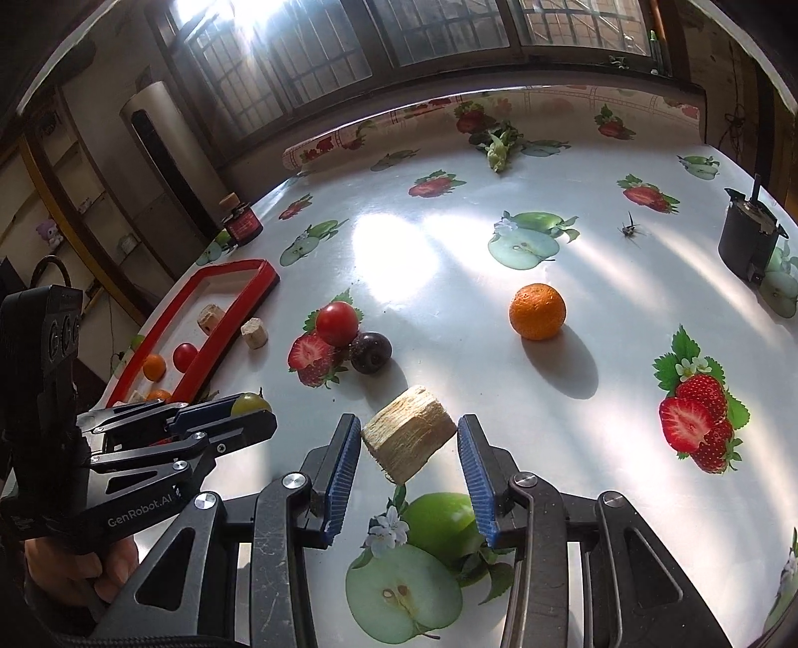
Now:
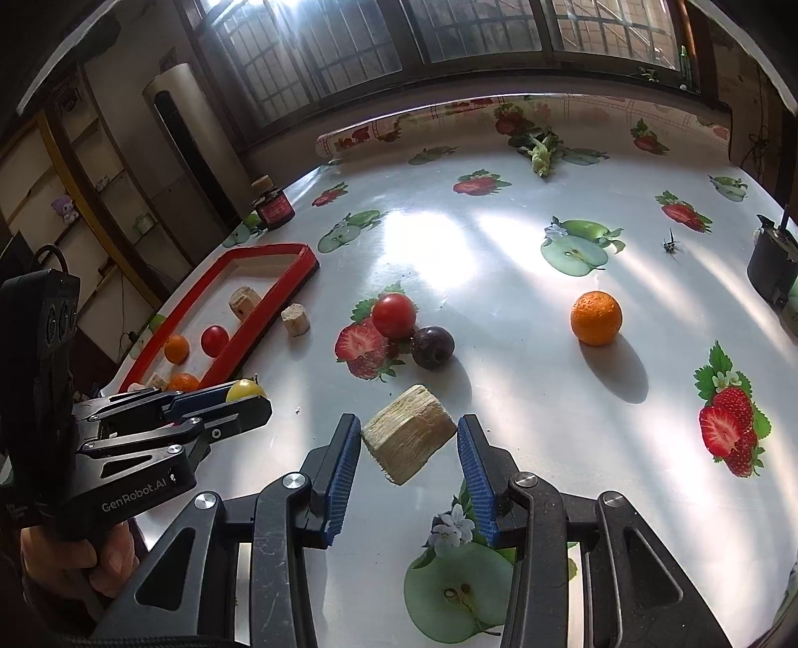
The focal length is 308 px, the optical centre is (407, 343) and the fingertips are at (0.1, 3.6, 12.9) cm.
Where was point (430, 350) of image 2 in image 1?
[365, 355]
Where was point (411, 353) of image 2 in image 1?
[350, 360]
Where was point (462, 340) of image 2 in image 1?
[402, 344]
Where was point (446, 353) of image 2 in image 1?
[382, 357]
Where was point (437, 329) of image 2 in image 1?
[373, 335]
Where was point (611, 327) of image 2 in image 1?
[551, 320]
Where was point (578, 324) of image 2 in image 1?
[515, 319]
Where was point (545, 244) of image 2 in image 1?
[493, 240]
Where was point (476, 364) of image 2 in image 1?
[414, 366]
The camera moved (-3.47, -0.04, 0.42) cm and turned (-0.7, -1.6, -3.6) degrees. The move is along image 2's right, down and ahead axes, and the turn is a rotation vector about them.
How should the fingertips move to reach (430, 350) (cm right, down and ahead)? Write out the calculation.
In image 1: (365, 355)
Lens distortion: small
With the camera's turn undone = (365, 355) rotated by (0.7, 1.6, 3.6) degrees = (373, 349)
Disparity in x = 373 - 430 = -57 px
Pixels from centre = 373 - 407 = -34 px
Depth = (focal length * move right - pixels from centre * move ahead) / disparity = (308 * (-3.47) - (-34) * 0.42) / (-57) = (-1068.76 - (-14.28)) / (-57) = -1054.48 / (-57) = 18.5 cm
Right of the camera = (x - centre x) * depth / focal length = (430 - 407) * 18.5 / 308 = 1.4 cm
Down from the camera = (y - centre y) * depth / focal length = (350 - 343) * 18.5 / 308 = 0.4 cm
Offset = (right, down, depth) - fingertips = (1.4, 0.4, 18.5) - (0.1, 3.6, 12.9) = (1.3, -3.2, 5.6) cm
Would closing now pinch that exact spot? no
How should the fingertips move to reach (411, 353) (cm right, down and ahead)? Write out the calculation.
In image 1: (350, 360)
Lens distortion: small
With the camera's turn undone = (350, 360) rotated by (0.7, 1.6, 3.6) degrees = (358, 353)
Disparity in x = 358 - 411 = -53 px
Pixels from centre = 358 - 407 = -49 px
Depth = (focal length * move right - pixels from centre * move ahead) / disparity = (308 * (-3.47) - (-49) * 0.42) / (-53) = (-1068.76 - (-20.58)) / (-53) = -1048.18 / (-53) = 19.8 cm
Right of the camera = (x - centre x) * depth / focal length = (411 - 407) * 19.8 / 308 = 0.3 cm
Down from the camera = (y - centre y) * depth / focal length = (353 - 343) * 19.8 / 308 = 0.6 cm
Offset = (right, down, depth) - fingertips = (0.3, 0.6, 19.8) - (0.1, 3.6, 12.9) = (0.2, -3.0, 6.9) cm
Would closing now pinch that exact spot? no
